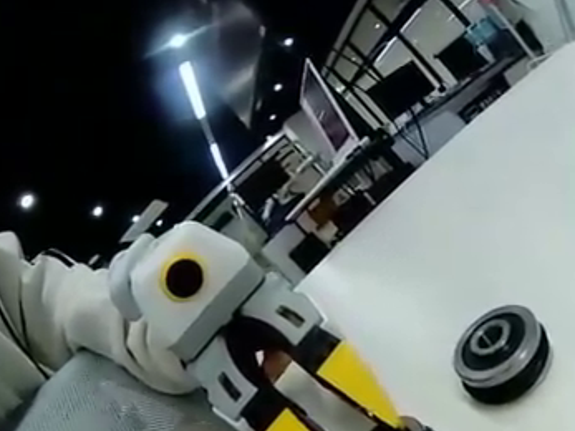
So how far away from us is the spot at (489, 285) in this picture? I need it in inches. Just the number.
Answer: 7.2
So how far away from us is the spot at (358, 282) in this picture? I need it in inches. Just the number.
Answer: 15.0
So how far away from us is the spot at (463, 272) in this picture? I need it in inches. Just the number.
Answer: 8.7
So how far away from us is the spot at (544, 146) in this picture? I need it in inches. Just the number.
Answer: 11.1
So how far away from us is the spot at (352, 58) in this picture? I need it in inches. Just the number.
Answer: 188.3
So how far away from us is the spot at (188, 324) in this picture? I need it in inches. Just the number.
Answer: 7.7
